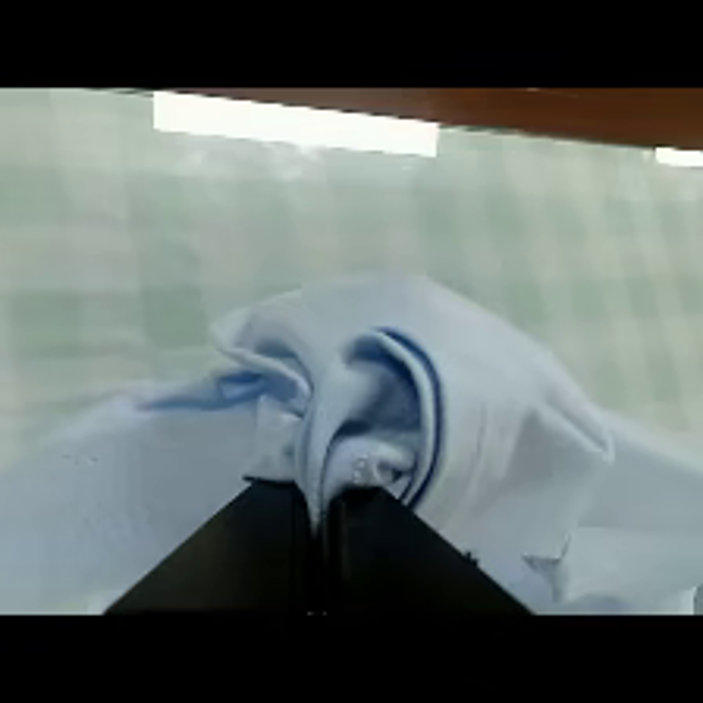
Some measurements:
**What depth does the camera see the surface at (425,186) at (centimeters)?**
62.6 cm

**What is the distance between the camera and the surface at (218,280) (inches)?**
19.7 in

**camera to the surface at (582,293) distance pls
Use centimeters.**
68.6 cm

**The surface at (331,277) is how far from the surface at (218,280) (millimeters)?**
89 mm

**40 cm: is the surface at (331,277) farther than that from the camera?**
yes

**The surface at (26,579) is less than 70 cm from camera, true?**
yes

